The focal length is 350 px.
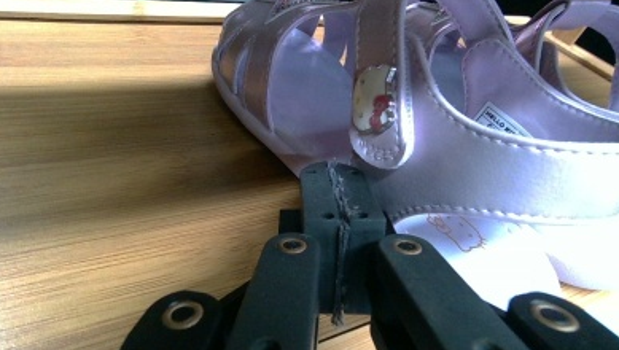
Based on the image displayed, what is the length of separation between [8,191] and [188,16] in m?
0.139

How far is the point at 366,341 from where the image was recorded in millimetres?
86

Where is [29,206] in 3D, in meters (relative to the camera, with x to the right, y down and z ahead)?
(-0.086, 0.009, 0.103)

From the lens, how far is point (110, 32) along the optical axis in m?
0.175

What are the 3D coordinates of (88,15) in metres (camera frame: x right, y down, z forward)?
(-0.117, -0.084, 0.177)

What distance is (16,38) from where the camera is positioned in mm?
155

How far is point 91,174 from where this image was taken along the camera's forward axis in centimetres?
11.5

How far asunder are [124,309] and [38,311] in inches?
0.79

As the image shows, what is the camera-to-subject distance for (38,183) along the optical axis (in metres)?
0.108

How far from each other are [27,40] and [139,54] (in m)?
0.048

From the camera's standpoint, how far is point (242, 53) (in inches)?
4.98

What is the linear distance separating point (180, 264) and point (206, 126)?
6.4 cm

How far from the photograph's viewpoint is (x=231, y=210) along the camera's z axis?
0.118 m

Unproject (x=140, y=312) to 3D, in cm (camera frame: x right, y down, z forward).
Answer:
(-4.4, 3.6, 8.9)

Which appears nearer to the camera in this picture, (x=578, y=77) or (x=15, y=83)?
(x=15, y=83)

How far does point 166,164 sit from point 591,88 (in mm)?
303

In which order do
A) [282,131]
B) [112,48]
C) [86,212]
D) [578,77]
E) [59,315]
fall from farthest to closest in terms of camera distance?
[578,77], [112,48], [282,131], [86,212], [59,315]

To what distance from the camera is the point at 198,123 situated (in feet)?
0.472

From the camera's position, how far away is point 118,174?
118 millimetres

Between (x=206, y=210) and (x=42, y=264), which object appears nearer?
(x=42, y=264)

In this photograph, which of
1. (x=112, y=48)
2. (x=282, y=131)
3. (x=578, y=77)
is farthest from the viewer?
(x=578, y=77)

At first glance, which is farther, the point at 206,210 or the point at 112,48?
the point at 112,48

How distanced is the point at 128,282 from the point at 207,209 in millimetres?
33
